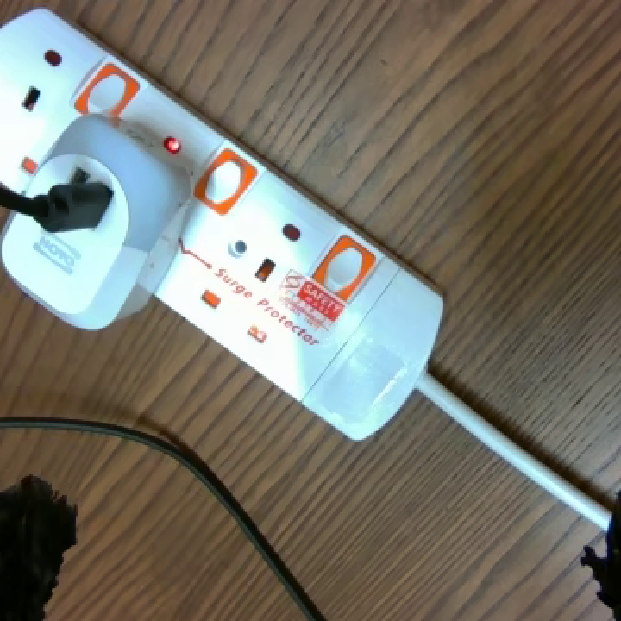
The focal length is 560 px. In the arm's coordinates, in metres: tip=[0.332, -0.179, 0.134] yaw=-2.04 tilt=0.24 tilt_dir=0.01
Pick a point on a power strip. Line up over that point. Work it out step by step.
Power strip: at (282, 282)
Spot straight below the gripper: (376, 335)
Offset right in the image: about -0.035 m
Offset up in the image: about 0.019 m
Image right, in the arm's axes = (cos(yaw), sin(yaw)) = (cos(-2.04), sin(-2.04)) = (-0.452, -0.892)
Image up, in the arm's axes = (-sin(yaw), cos(yaw)) = (0.892, -0.452)
Move = offset right * image right + offset up * image up = -0.035 * (-0.452, -0.892) + 0.019 * (0.892, -0.452) = (0.033, 0.023) m
New position = tip + move = (0.332, -0.179) + (0.033, 0.023) = (0.365, -0.156) m
Length of the move = sqrt(0.033^2 + 0.023^2) = 0.040 m
Already lined up (within 0.02 m)? 0.040 >= 0.02, so no
